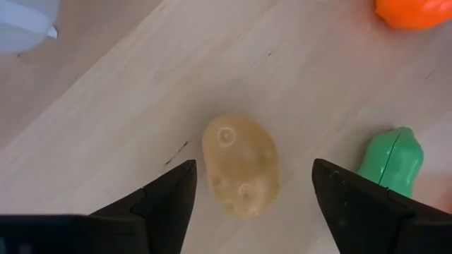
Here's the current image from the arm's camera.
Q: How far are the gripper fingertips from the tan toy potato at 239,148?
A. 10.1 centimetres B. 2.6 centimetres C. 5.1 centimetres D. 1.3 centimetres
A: D
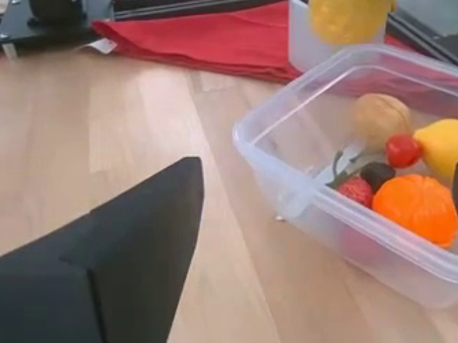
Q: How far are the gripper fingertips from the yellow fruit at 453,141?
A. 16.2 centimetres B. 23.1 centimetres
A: B
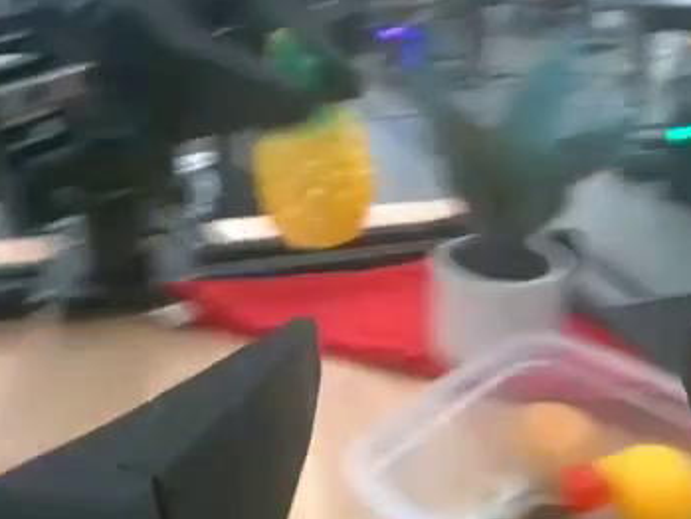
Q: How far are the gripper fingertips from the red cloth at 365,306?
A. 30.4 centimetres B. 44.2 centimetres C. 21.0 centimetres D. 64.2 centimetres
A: B
